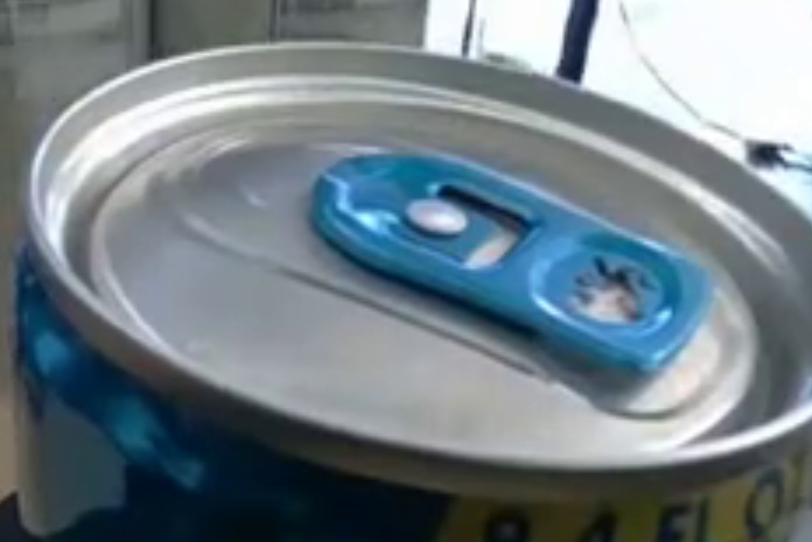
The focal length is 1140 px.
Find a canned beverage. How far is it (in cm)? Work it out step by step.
Position in the image: (446, 333)
Edges: (22, 507), (803, 507)
Span in pixels = 803 - 22 = 781 px
Real span ≈ 4.6 cm
Distance from the camera = focal length · real span / span in pixels = 1140 · 4.6 / 781 = 6.7 cm
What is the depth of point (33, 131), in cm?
19.0
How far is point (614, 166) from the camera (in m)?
0.081
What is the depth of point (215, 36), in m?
0.203
